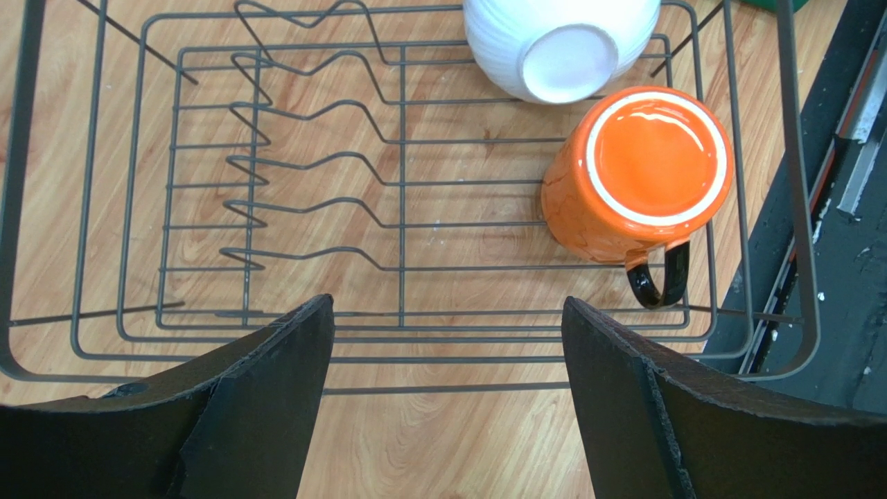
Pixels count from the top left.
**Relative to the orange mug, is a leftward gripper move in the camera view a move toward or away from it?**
away from

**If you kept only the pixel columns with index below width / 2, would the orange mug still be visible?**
no

